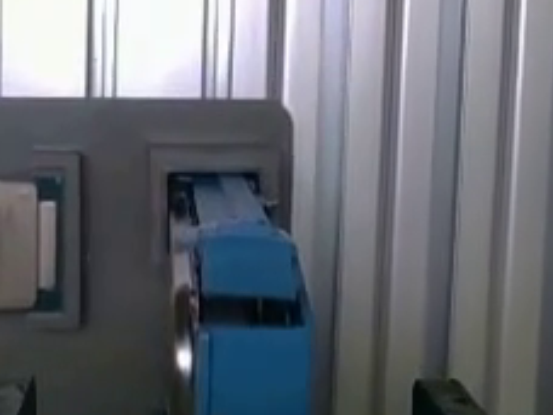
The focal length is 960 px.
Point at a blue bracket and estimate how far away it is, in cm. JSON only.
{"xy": [255, 309], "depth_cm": 17.4}
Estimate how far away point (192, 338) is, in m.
0.18
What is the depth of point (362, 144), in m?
0.33
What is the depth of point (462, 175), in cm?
32.9
